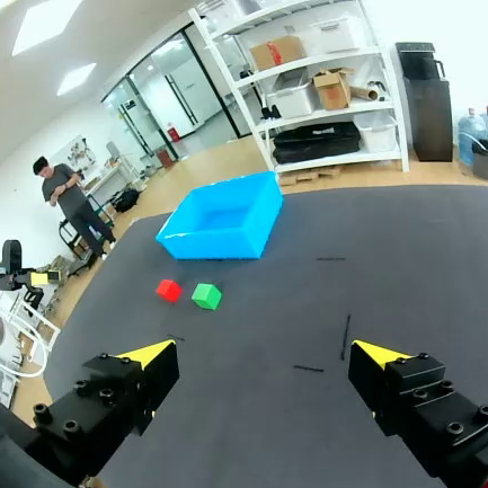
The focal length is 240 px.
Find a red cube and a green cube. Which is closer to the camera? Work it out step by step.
Red cube: pixel (168, 290), depth ~ 40.3 cm
Green cube: pixel (206, 295), depth ~ 35.0 cm
Comparison: 35.0 < 40.3
Closer to the camera: green cube
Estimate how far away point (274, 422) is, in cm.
22.3
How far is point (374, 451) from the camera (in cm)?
16.4
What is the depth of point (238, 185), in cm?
48.3
